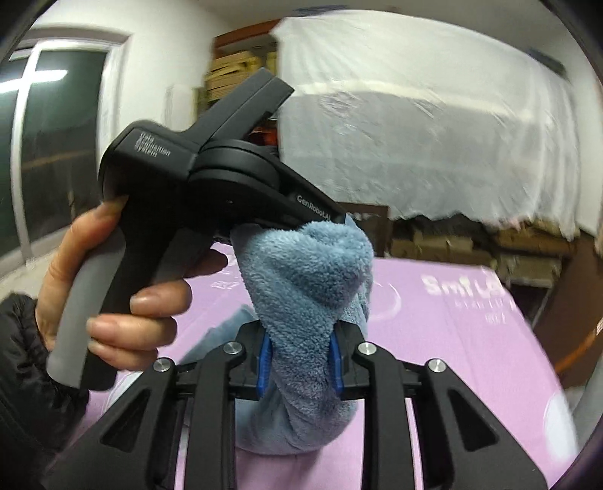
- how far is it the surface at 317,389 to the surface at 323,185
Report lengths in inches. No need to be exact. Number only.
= 40
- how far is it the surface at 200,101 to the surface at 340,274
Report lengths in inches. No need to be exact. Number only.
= 63
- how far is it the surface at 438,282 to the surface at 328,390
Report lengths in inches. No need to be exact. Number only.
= 20
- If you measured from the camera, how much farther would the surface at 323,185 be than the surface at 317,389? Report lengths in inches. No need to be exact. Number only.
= 37
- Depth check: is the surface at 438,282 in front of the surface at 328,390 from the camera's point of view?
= No
